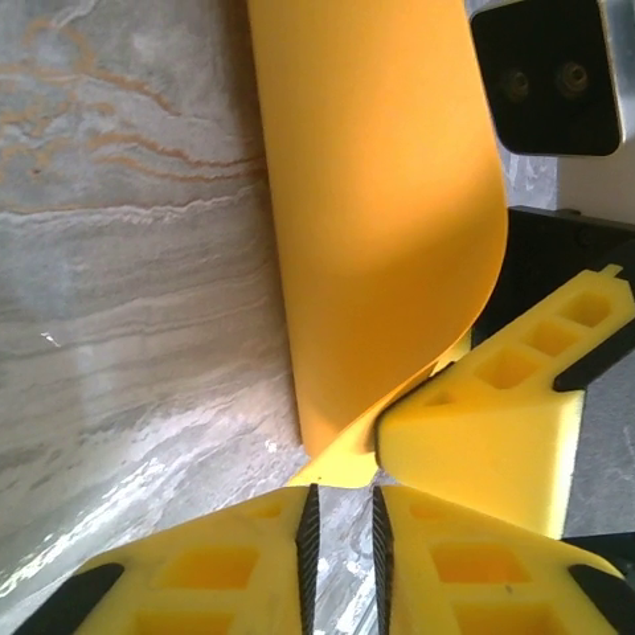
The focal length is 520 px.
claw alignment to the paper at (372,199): Right: 4 mm and up: 51 mm
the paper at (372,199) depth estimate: 91 mm
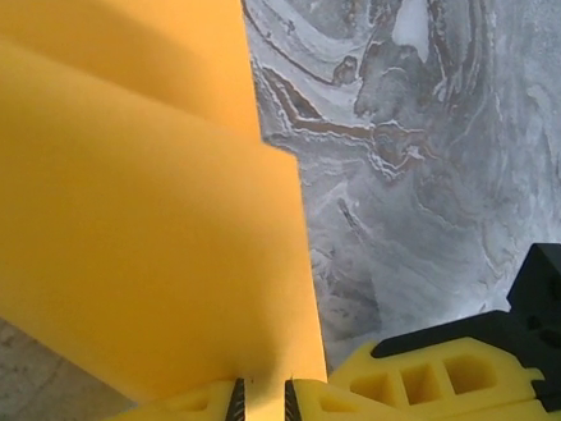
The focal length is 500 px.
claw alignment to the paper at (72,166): Left: 28 mm and up: 47 mm
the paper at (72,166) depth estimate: 72 mm
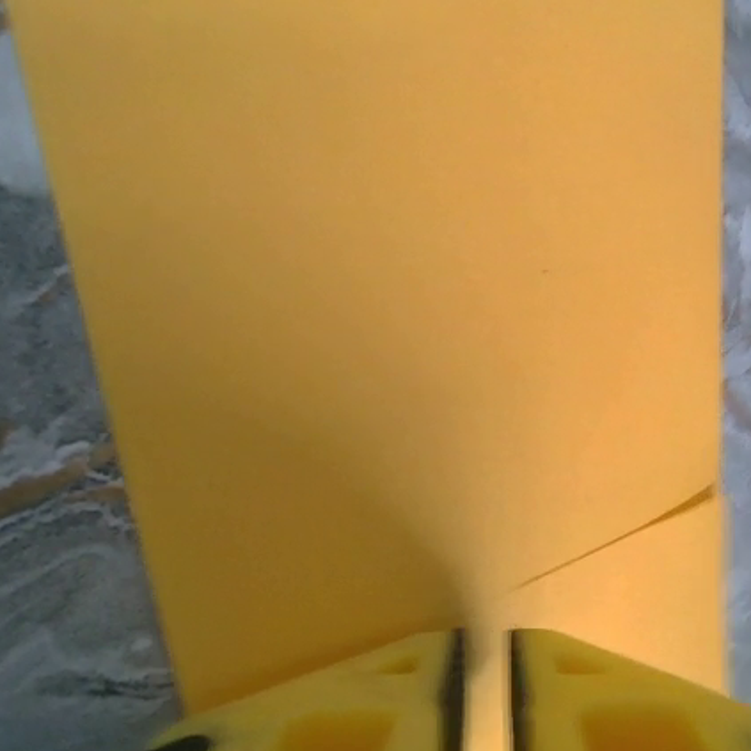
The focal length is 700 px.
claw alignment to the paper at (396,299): Left: 10 mm and up: 48 mm
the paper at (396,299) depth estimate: 82 mm
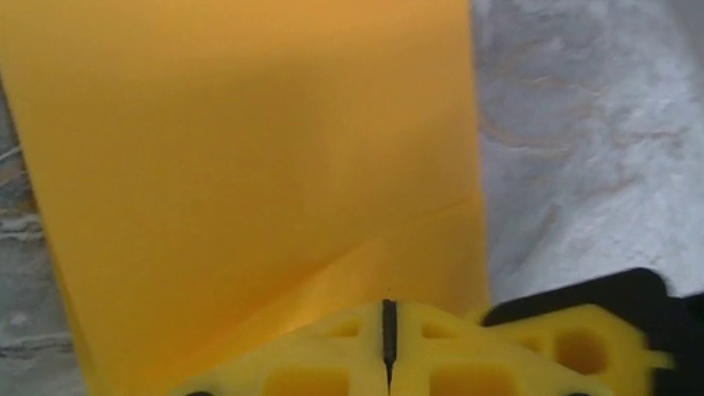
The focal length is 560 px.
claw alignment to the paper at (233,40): Left: 27 mm and up: 43 mm
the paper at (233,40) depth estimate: 96 mm
